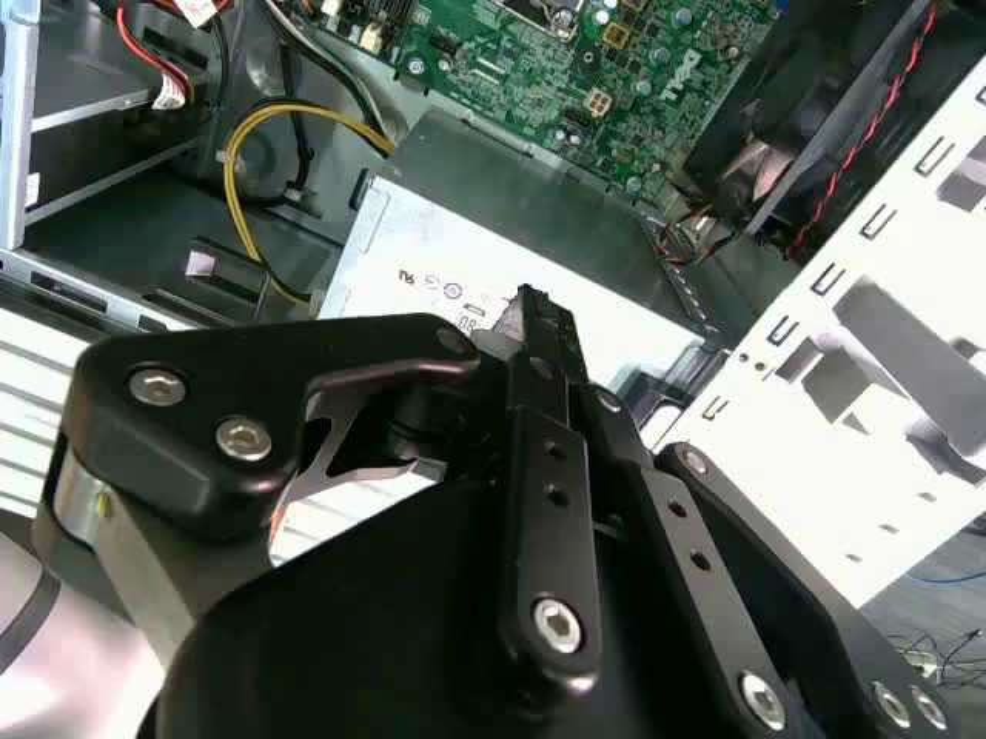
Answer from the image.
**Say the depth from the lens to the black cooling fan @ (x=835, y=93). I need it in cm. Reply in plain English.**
About 19.6cm.

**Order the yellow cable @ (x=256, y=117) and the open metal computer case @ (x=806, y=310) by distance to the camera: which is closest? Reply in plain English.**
the open metal computer case

